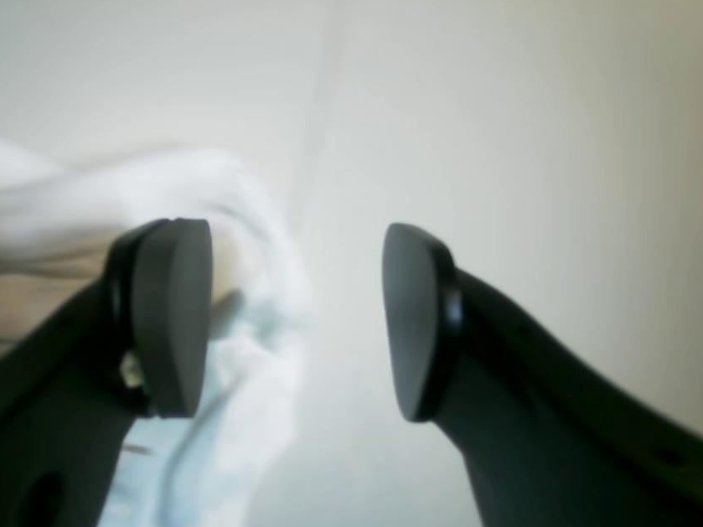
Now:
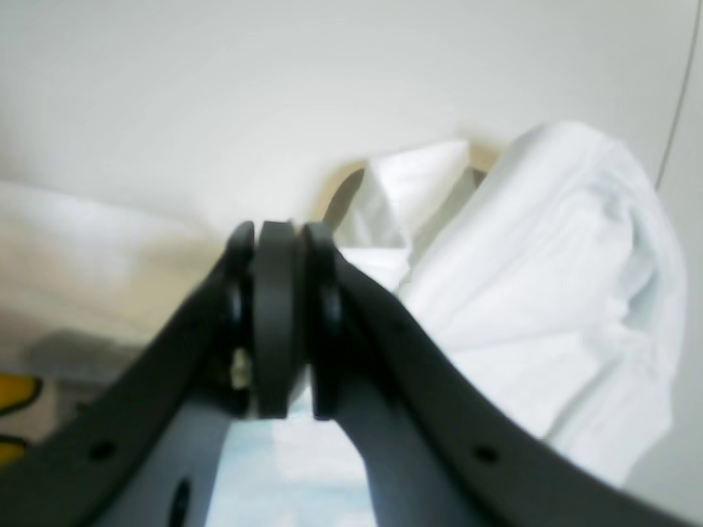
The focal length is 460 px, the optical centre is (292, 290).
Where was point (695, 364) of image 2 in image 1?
[345, 386]
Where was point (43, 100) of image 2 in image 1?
out of view
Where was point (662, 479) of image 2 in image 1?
[307, 487]
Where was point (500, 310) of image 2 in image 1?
hidden
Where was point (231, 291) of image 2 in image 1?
on the gripper
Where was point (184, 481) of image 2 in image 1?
on the gripper
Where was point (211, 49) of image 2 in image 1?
out of view
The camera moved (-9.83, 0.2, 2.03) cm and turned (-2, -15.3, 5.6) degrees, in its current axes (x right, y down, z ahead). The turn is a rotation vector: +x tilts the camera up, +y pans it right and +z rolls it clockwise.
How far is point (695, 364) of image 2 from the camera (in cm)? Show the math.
Match in image 1: (345, 386)
Lens distortion: small
Without the rotation = (345, 386) rotated by (2, 15.3, -5.6) degrees = (485, 363)
Shift in x = 485 - 695 = -210 px
Pixels from centre = 485 - 292 = 193 px
Depth = (focal length × move right - pixels from centre × move ahead) / shift = (460 × (-9.83) - 193 × 2.03) / (-210) = (-4521.8 - 391.79) / (-210) = -4913.59 / (-210) = 23.4 cm
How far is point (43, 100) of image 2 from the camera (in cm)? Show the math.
Match in image 1: out of view, so can't triangulate
Depth ≈ 17.6 cm
